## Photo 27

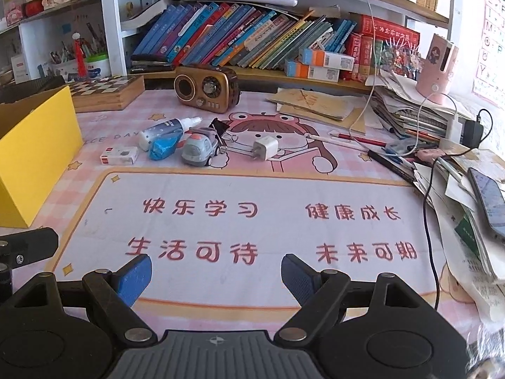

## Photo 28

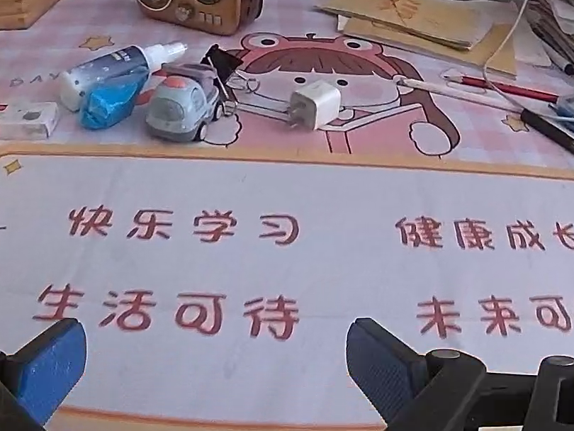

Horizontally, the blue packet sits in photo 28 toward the left.
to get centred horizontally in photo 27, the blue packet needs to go right.
